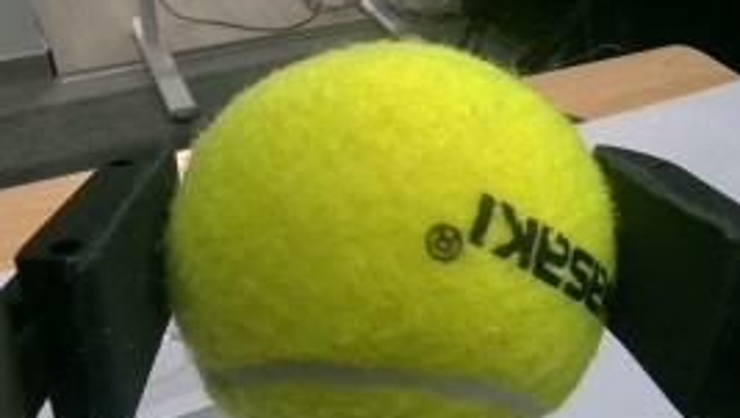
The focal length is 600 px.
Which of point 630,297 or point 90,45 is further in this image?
point 90,45

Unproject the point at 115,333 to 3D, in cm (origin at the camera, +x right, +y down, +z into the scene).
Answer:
(-3.5, 1.7, 8.0)

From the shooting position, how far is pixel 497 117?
3.37 inches

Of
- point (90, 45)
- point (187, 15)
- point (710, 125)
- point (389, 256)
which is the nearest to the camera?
point (389, 256)

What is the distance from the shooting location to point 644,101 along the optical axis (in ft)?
1.97

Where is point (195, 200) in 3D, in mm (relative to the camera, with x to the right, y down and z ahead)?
(-26, -1, 89)

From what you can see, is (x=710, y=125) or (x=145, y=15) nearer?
(x=710, y=125)

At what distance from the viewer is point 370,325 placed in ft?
0.25

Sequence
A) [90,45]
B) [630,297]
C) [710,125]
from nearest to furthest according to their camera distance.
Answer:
[630,297]
[710,125]
[90,45]

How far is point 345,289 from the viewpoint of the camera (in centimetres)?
7.8

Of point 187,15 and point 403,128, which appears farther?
point 187,15

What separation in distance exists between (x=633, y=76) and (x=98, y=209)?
0.65m

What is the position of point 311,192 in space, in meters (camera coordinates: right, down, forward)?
(-0.008, -0.002, 0.079)

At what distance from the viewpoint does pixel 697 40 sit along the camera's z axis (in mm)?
1448

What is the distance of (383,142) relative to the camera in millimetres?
80

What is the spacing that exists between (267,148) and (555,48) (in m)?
1.67

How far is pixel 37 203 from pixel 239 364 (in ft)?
1.28

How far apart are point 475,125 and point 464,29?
215.0cm

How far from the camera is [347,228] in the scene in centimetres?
7.8

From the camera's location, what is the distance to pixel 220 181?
8.6 centimetres

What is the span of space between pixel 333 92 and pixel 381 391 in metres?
0.04

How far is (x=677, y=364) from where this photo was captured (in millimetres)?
88

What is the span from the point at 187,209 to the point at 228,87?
172.4 centimetres
